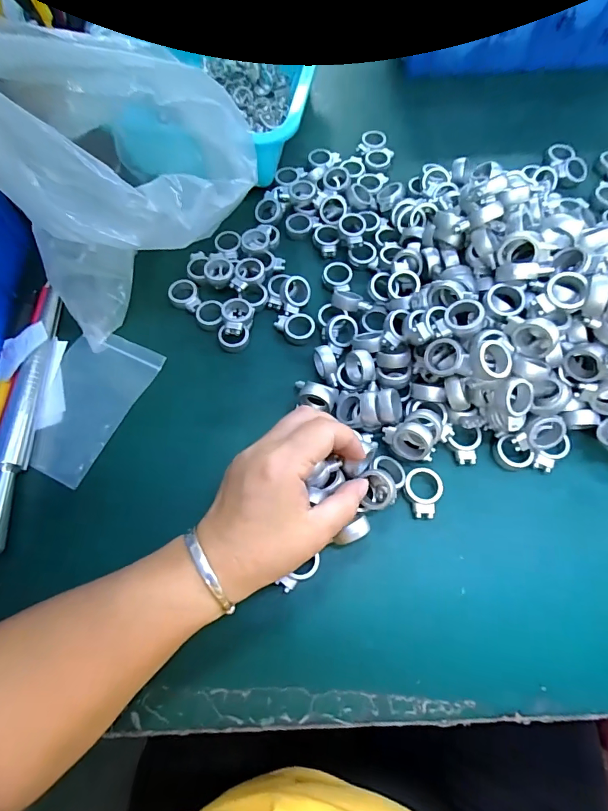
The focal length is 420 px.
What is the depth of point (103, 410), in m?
0.338
